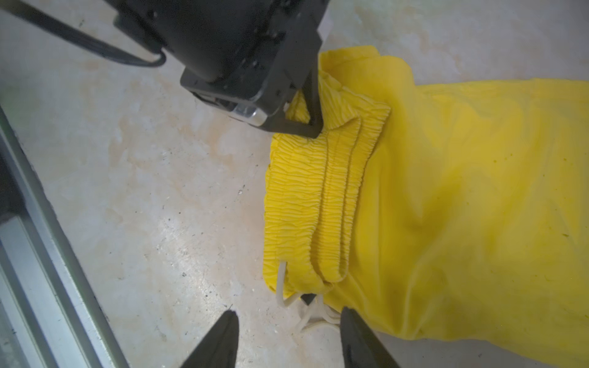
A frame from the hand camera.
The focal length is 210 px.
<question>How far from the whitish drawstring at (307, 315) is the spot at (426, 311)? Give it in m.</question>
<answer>Measured point to point, the spot at (426, 311) and the whitish drawstring at (307, 315) are 0.107 m apart.</answer>
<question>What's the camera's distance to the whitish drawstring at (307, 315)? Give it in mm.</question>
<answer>The z-distance from the camera to the whitish drawstring at (307, 315) is 195 mm.</answer>
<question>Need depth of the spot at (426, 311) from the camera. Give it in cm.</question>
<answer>The distance from the camera to the spot at (426, 311) is 18.5 cm.</answer>
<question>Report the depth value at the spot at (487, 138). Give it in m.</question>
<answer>The distance between the lens and the spot at (487, 138) is 0.214 m.</answer>
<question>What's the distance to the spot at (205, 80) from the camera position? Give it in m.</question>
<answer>The distance from the camera to the spot at (205, 80) is 0.118 m.</answer>
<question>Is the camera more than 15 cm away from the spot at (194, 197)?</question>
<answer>yes</answer>
